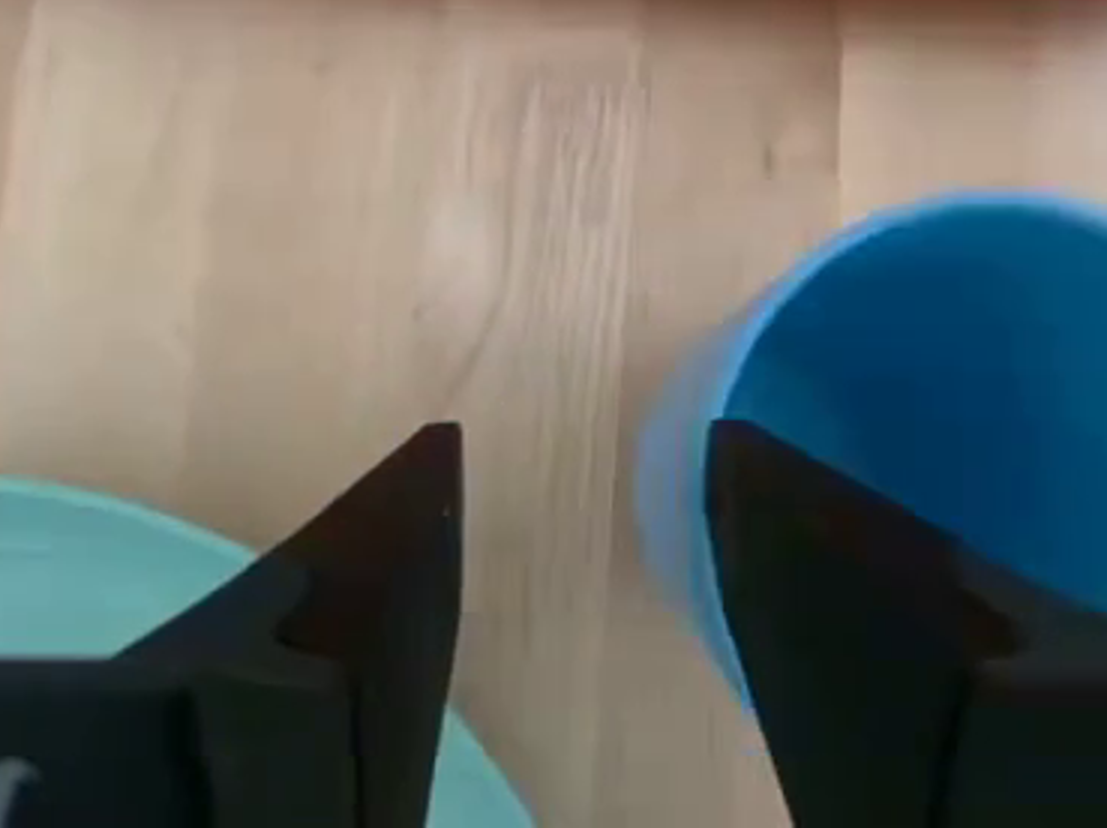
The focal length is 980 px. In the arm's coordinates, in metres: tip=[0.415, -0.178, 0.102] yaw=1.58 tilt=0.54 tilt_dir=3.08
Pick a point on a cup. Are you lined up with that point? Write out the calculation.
Cup: pixel (1027, 424)
Going straight down, the gripper lands at: (511, 468)
Offset right in the image: about 0.080 m
Offset up in the image: about 0.006 m
Image right, in the arm's axes = (cos(yaw), sin(yaw)) = (cos(1.58), sin(1.58)) = (-0.009, 1.000)
Image up, in the arm's axes = (-sin(yaw), cos(yaw)) = (-1.000, -0.009)
Move = offset right * image right + offset up * image up = 0.080 * (-0.009, 1.000) + 0.006 * (-1.000, -0.009) = (-0.007, 0.080) m
Goal = tip + move = (0.415, -0.178) + (-0.007, 0.080) = (0.408, -0.098) m
Distance to move = sqrt((-0.007)^2 + 0.080^2) = 0.080 m
Lined up (within 0.02 m)? 0.080 >= 0.02, so no
